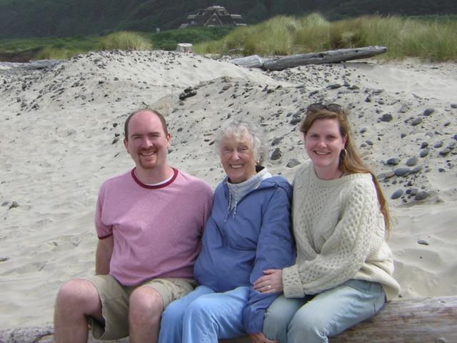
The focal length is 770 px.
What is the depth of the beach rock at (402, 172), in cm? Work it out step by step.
Edge pixels: (393, 172), (410, 170)
Actual size ≈ 14.9 cm
Apparent size = √((410 − 393)² + (172 − 170)²) = 17 px
Distance = focal length × actual size ÷ apparent size = 770 × 14.9 ÷ 17 = 674.9 cm
